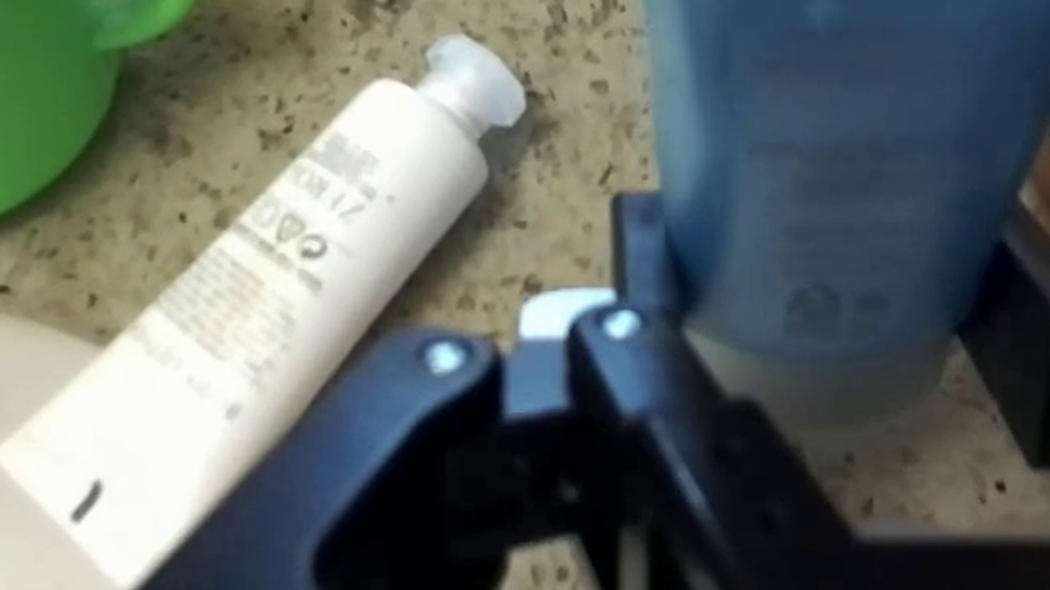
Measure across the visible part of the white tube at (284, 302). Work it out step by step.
Physical size ~ 11.2 cm
Edge pixels: (60, 523), (514, 77)
Size in pixels = sqrt((514 - 60)**2 + (523 - 77)**2) = 636 px
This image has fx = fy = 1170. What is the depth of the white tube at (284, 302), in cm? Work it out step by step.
Distance = focal length * physical size / size in pixels = 1170 * 11.2 / 636 = 20.6 cm
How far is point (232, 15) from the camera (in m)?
0.276
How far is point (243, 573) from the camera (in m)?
0.089
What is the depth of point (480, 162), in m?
0.226
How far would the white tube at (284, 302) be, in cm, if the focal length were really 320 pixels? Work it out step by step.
Distance = focal length * physical size / size in pixels = 320 * 11.2 / 636 = 5.6 cm
